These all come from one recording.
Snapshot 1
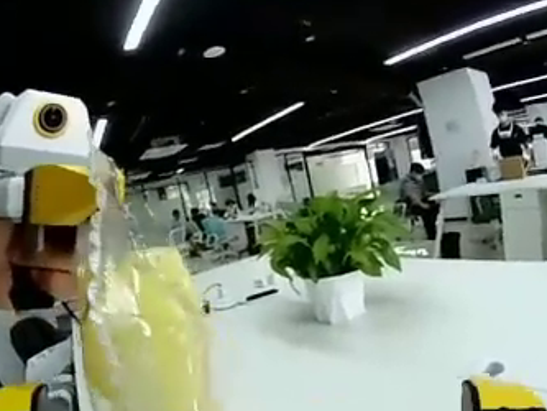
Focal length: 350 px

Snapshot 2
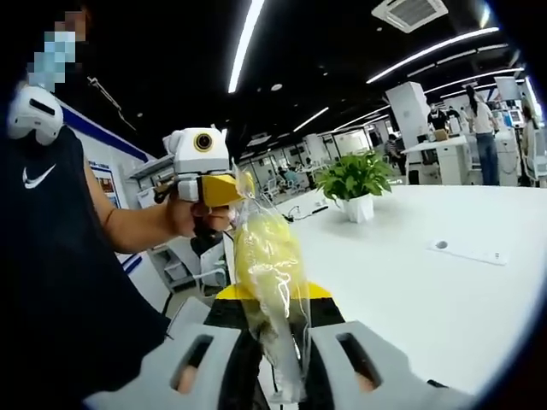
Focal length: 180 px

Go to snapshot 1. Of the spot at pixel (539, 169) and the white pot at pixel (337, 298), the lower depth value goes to the white pot at pixel (337, 298).
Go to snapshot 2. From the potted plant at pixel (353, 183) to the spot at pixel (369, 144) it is 17.5 feet.
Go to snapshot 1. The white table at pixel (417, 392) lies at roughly 1.5 feet from the camera.
